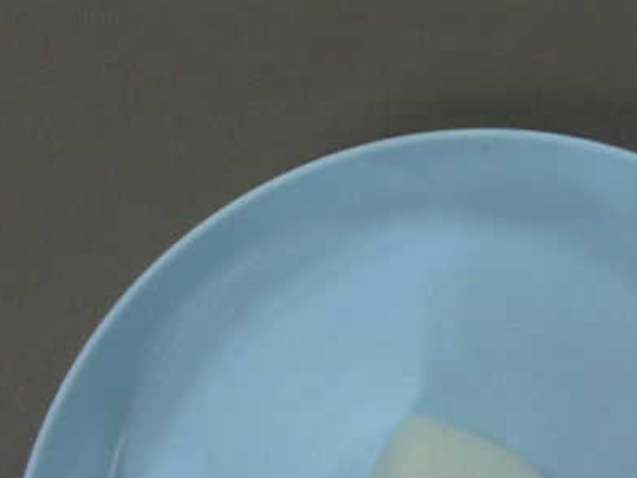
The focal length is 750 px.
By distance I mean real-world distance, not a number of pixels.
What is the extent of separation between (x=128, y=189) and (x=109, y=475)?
0.198ft

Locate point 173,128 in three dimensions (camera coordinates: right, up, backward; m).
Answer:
(-0.032, 0.025, -0.168)

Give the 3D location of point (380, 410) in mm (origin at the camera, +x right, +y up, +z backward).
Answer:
(14, -37, -165)

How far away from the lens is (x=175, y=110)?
0.168 m

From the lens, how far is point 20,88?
170mm

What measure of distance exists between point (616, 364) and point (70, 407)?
113 millimetres

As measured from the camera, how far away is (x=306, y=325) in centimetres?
16.5

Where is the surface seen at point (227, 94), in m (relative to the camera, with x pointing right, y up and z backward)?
(-0.020, 0.032, -0.167)

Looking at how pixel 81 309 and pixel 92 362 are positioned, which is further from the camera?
pixel 81 309

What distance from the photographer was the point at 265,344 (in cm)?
16.5

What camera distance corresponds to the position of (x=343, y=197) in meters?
0.153

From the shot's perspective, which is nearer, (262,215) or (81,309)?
(262,215)

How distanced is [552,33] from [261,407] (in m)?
0.104

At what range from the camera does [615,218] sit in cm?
15.2

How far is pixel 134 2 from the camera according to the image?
168 millimetres

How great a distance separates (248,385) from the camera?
0.166m

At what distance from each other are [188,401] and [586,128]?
0.105 meters

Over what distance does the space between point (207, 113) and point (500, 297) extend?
76 millimetres

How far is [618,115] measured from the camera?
0.161m
